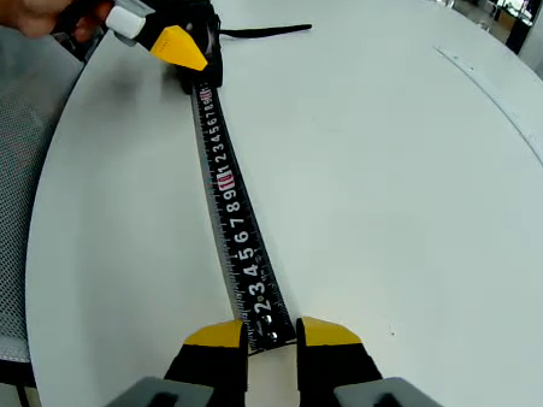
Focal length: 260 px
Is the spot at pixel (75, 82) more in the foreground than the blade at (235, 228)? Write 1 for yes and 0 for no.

0

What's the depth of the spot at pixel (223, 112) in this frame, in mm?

205 millimeters.

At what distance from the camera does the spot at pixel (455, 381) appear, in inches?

3.9 inches.

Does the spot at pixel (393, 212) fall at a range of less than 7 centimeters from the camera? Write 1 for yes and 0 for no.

0

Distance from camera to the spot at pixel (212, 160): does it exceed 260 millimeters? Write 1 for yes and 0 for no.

0

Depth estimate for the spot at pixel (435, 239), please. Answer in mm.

148 millimeters.

